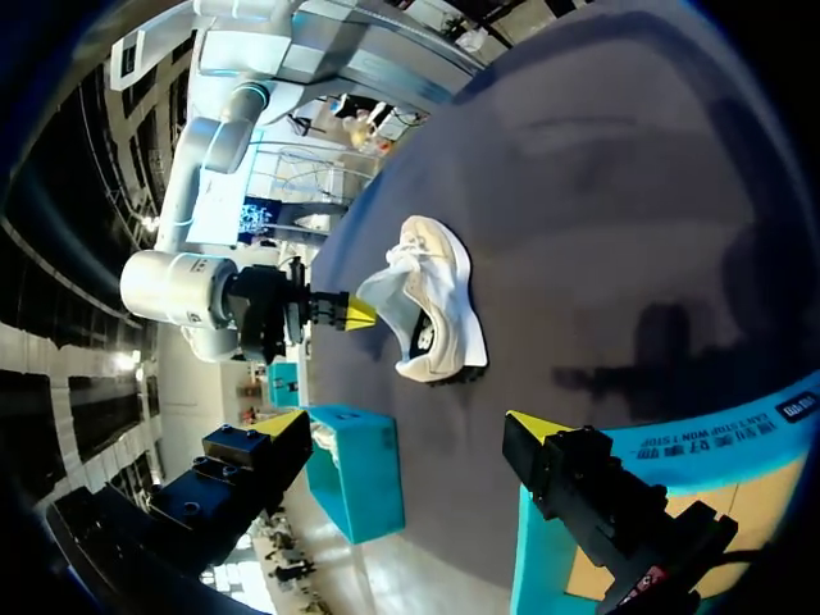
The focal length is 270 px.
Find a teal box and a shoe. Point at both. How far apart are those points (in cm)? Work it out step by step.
Teal box: at (356, 492), depth ≈ 47.0 cm
Shoe: at (419, 295), depth ≈ 35.4 cm
Difference in the image plane ≈ 41.5 cm
Depth difference = 47.0 - 35.4 = 11.6 cm
Straight-line distance = √(difference in the image plane² + depth difference²) = √(41.5² + 11.6²) = 43.1 cm
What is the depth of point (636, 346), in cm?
20.4
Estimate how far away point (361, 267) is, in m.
0.74
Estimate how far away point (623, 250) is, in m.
0.22
